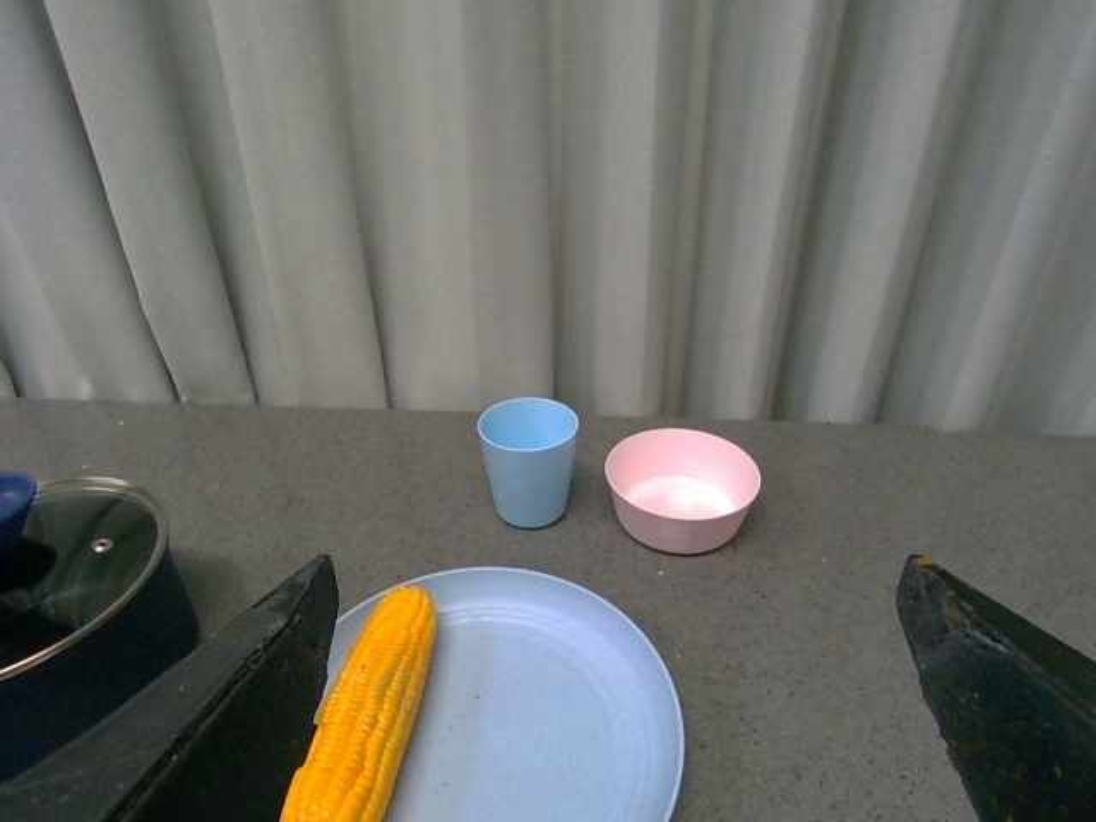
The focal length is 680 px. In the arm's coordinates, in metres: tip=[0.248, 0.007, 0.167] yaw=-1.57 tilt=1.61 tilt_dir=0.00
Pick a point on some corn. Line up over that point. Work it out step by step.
Corn: pixel (345, 780)
Where the gripper would land: below the image
Offset right in the image ≈ -0.106 m
Offset up in the image ≈ 0.117 m
Image right, in the arm's axes = (cos(yaw), sin(yaw)) = (cos(-1.57), sin(-1.57)) = (0.001, -1.000)
Image up, in the arm's axes = (-sin(yaw), cos(yaw)) = (1.000, 0.001)
Move = offset right × image right + offset up × image up = -0.106 × (0.001, -1.000) + 0.117 × (1.000, 0.001) = (0.117, 0.106) m
Target = tip + move = (0.248, 0.007) + (0.117, 0.106) = (0.365, 0.113) m
Length of the move = √(0.117² + 0.106²) = 0.158 m
Already lined up (within 0.02 m)? 0.158 ≥ 0.02, so no
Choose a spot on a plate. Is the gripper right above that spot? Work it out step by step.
Plate: pixel (550, 714)
Where the gripper would land: below the image
Offset right in the image ≈ -0.014 m
Offset up in the image ≈ 0.188 m
Image right, in the arm's axes = (cos(yaw), sin(yaw)) = (cos(-1.57), sin(-1.57)) = (0.001, -1.000)
Image up, in the arm's axes = (-sin(yaw), cos(yaw)) = (1.000, 0.001)
Move = offset right × image right + offset up × image up = -0.014 × (0.001, -1.000) + 0.188 × (1.000, 0.001) = (0.188, 0.014) m
Target = tip + move = (0.248, 0.007) + (0.188, 0.014) = (0.436, 0.021) m
Length of the move = √(0.188² + 0.014²) = 0.189 m
Lined up (within 0.02 m)? 0.189 ≥ 0.02, so no
